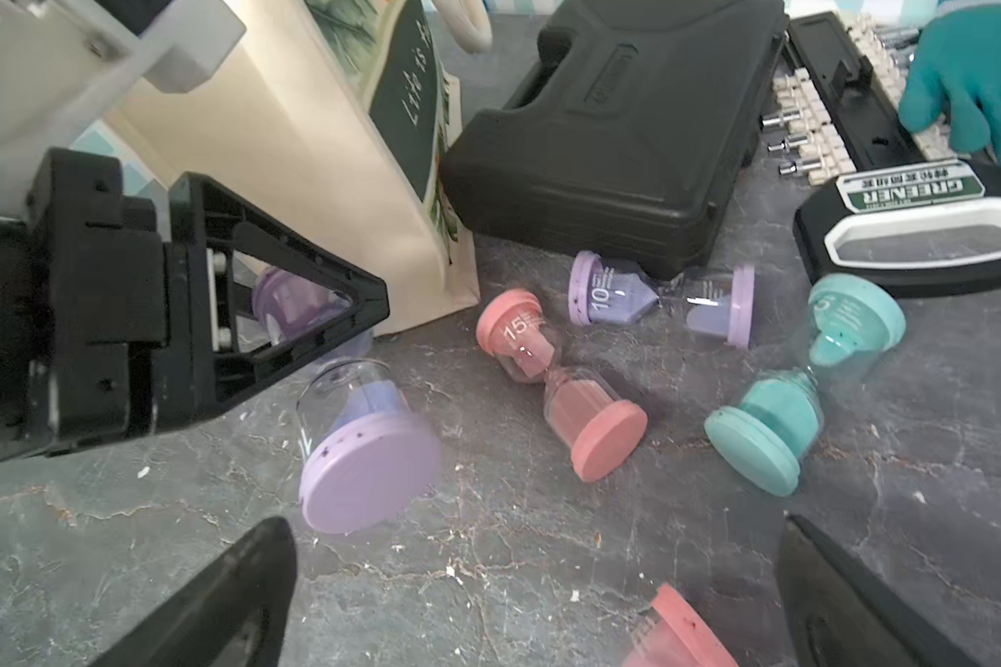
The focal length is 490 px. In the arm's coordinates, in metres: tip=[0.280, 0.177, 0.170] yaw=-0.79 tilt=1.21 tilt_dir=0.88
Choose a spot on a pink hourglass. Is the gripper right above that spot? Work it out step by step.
Pink hourglass: pixel (682, 665)
Spot straight below the gripper: (622, 655)
Error right in the image ≈ 0.022 m
Error up in the image ≈ -0.003 m
Image right, in the arm's axes = (cos(yaw), sin(yaw)) = (cos(-0.79), sin(-0.79)) = (0.704, -0.710)
Image up, in the arm's axes = (-sin(yaw), cos(yaw)) = (0.710, 0.704)
Move = error right × image right + error up × image up = 0.022 × (0.704, -0.710) + (-0.003) × (0.710, 0.704) = (0.013, -0.018) m
Target = tip + move = (0.280, 0.177) + (0.013, -0.018) = (0.293, 0.159) m
Length of the move = √(0.013² + (-0.018)²) = 0.022 m
Lined up (within 0.02 m)? 0.022 ≥ 0.02, so no
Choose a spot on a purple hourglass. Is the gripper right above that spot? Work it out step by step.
Purple hourglass: pixel (370, 475)
Spot straight below the gripper: (622, 655)
Error right in the image ≈ -0.061 m
Error up in the image ≈ 0.032 m
Image right, in the arm's axes = (cos(yaw), sin(yaw)) = (cos(-0.79), sin(-0.79)) = (0.704, -0.710)
Image up, in the arm's axes = (-sin(yaw), cos(yaw)) = (0.710, 0.704)
Move = error right × image right + error up × image up = -0.061 × (0.704, -0.710) + 0.032 × (0.710, 0.704) = (-0.020, 0.066) m
Target = tip + move = (0.280, 0.177) + (-0.020, 0.066) = (0.260, 0.243) m
Length of the move = √((-0.020)² + 0.066²) = 0.069 m
Lined up (within 0.02 m)? 0.069 ≥ 0.02, so no
